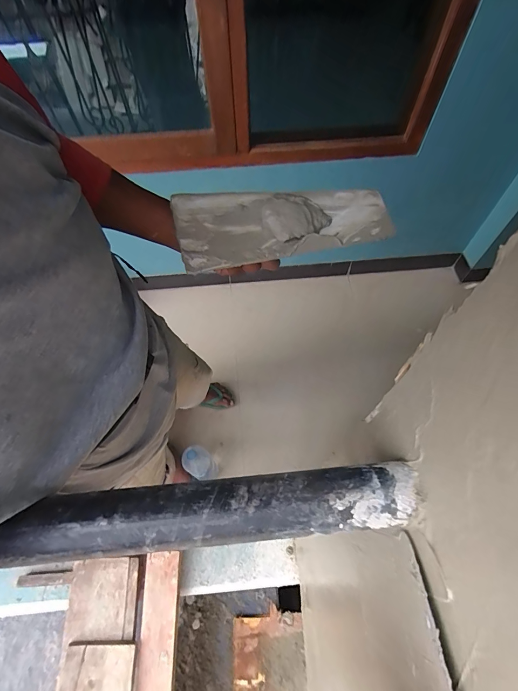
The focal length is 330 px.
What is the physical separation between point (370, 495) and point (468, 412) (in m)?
0.094

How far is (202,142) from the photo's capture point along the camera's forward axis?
3.600 feet

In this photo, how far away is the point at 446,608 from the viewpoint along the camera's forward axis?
210 mm

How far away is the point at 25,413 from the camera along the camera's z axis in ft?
0.770

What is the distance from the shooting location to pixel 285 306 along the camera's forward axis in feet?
5.570

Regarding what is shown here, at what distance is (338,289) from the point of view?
1.683 metres

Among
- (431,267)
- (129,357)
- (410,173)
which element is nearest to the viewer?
(129,357)

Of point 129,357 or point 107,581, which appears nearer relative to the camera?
point 129,357

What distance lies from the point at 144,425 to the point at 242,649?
114.2 cm

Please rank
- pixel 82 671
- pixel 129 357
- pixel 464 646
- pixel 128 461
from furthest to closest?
pixel 82 671
pixel 128 461
pixel 129 357
pixel 464 646

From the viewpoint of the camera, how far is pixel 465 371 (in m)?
0.185

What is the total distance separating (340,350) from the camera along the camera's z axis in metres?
1.570

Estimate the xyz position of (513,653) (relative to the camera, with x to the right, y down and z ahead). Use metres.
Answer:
(0.119, 0.144, 0.156)

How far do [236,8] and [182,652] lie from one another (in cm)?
189.6

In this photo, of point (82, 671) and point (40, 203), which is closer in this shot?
point (40, 203)

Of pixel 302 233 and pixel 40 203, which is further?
pixel 302 233

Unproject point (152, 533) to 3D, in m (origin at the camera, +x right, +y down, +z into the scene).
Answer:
(-0.073, 0.129, 0.229)

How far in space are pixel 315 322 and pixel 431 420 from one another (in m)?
1.456

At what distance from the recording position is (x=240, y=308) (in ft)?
5.567

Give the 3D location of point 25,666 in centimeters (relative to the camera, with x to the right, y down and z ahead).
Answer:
(-77.3, 106.5, 110.5)

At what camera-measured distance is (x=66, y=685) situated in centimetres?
88.5

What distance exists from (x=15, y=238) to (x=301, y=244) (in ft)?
1.006

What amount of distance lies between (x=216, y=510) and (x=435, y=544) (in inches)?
5.85
